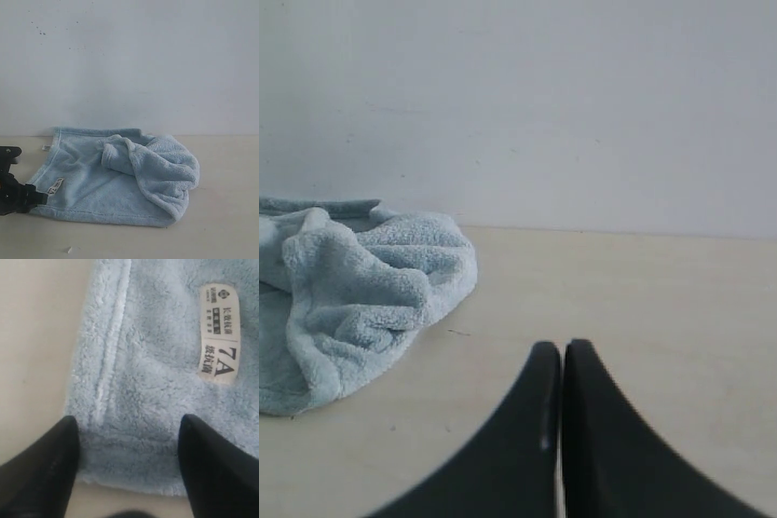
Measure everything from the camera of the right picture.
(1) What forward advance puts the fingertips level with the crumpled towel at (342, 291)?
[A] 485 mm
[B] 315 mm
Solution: [B]
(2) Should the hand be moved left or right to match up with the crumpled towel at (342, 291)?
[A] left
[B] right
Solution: [A]
